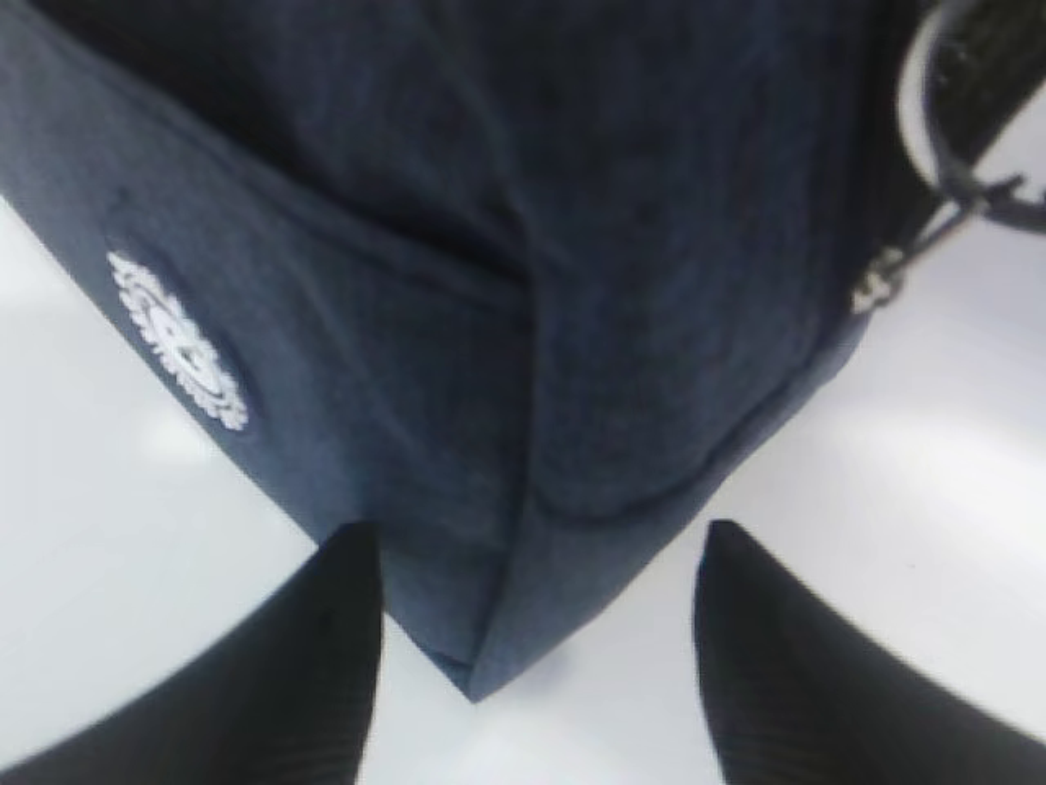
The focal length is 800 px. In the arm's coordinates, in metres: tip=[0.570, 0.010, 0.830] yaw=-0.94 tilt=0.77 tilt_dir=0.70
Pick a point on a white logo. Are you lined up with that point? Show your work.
White logo: pixel (190, 372)
Where the gripper would land, going straight down: (558, 642)
Gap right in the picture ≈ -0.059 m
Gap up in the picture ≈ 0.037 m
Picture right, in the arm's axes = (cos(yaw), sin(yaw)) = (cos(-0.94), sin(-0.94)) = (0.590, -0.808)
Picture up, in the arm's axes = (-sin(yaw), cos(yaw)) = (0.808, 0.590)
Move = gap right * picture right + gap up * picture up = -0.059 * (0.590, -0.808) + 0.037 * (0.808, 0.590) = (-0.005, 0.070) m
Target = tip + move = (0.570, 0.010) + (-0.005, 0.070) = (0.565, 0.080) m
Distance to move = sqrt((-0.005)^2 + 0.070^2) = 0.070 m
Lined up (within 0.02 m)? 0.070 >= 0.02, so no
